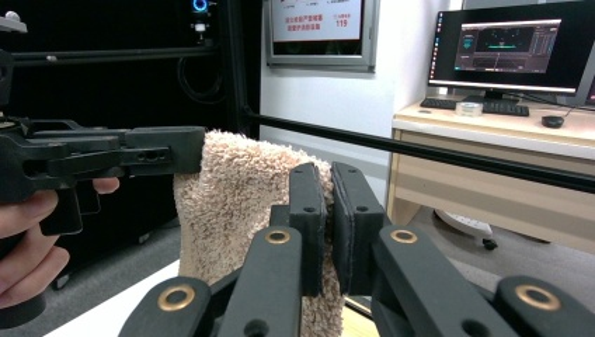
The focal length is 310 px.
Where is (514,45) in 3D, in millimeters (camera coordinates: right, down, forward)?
(961, -542, 1338)

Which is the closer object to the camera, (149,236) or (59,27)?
(59,27)

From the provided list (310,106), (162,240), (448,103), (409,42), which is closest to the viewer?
(409,42)

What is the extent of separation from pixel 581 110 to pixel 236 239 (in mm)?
1718

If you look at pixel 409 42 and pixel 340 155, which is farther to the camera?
pixel 340 155

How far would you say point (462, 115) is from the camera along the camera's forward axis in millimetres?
1285

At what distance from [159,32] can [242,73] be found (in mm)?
388

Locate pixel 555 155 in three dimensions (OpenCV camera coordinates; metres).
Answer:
(0.874, -0.044, 1.024)

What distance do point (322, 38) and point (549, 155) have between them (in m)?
1.02

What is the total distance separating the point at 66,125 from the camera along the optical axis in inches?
7.14

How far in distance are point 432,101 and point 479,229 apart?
2.396 feet

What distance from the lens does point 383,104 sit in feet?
4.46

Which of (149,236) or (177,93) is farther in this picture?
(149,236)

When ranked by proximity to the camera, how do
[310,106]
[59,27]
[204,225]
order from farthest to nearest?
[310,106], [59,27], [204,225]

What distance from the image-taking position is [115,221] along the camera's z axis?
1.56 metres

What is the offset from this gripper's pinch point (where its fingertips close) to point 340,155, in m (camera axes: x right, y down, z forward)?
(0.218, -0.074, 1.490)

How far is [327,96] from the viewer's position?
1.53 m

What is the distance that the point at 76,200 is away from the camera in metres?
0.16

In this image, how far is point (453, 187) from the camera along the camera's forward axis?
1.32m

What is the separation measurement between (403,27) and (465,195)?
0.75 meters

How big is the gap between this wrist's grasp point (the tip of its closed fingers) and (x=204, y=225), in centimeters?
9.3

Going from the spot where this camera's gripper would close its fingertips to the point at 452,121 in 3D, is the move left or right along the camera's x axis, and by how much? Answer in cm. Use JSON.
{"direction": "right", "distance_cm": 61.6}

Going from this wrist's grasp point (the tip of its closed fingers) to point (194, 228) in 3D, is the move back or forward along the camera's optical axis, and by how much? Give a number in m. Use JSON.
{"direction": "forward", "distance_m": 0.067}

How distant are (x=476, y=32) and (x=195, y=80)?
53.29 inches

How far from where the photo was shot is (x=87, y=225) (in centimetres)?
145.5

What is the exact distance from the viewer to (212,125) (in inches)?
65.23

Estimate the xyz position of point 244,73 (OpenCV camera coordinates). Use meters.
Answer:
(-0.248, -0.449, 1.451)
